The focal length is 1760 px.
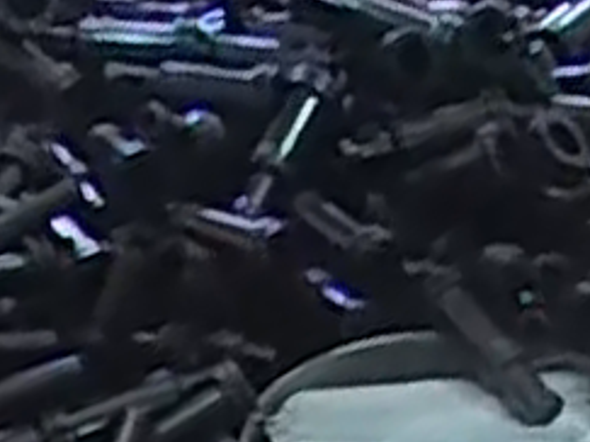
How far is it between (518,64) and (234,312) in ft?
0.533

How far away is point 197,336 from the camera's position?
1.923ft

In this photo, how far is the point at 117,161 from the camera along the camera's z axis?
613mm

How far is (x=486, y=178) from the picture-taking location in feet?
2.058

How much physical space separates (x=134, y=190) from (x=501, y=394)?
14.4 centimetres

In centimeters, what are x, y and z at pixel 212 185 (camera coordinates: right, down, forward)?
(-2.8, -1.2, 61.4)

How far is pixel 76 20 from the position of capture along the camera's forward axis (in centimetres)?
67.2

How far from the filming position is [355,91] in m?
0.660

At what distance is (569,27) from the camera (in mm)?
692

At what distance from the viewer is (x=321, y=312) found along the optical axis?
583 millimetres

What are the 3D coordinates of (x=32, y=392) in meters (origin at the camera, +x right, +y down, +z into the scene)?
(-0.081, 0.053, 0.548)

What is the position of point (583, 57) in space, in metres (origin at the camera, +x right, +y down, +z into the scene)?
(0.112, -0.063, 0.675)

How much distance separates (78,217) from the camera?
1.965 ft

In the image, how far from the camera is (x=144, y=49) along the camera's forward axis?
658mm
